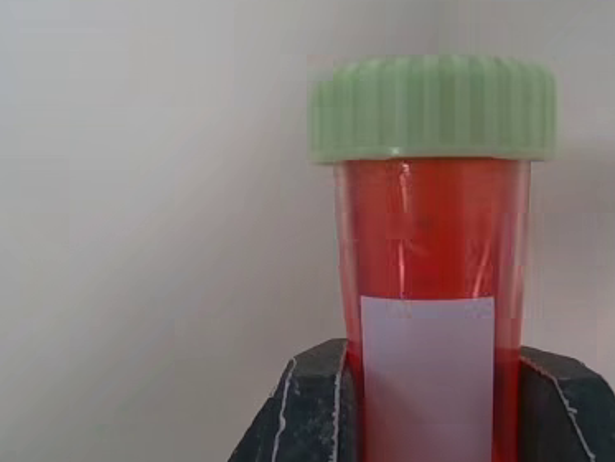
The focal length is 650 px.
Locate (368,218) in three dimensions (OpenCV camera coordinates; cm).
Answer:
(0.8, -0.2, 8.3)

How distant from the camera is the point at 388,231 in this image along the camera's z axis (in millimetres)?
82

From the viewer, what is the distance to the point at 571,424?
0.225 feet

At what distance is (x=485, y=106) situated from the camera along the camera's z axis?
0.076m

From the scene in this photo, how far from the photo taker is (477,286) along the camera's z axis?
0.080m

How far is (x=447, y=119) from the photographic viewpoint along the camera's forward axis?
0.076 metres

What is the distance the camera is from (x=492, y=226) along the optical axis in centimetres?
8.0

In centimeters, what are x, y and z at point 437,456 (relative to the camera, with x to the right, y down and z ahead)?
(1.7, 3.0, 8.2)

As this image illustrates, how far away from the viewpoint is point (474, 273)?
0.080 m

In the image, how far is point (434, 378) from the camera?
0.264 feet

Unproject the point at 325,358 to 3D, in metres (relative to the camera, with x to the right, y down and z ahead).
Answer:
(0.003, 0.017, 0.088)

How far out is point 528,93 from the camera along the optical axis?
7.9 centimetres
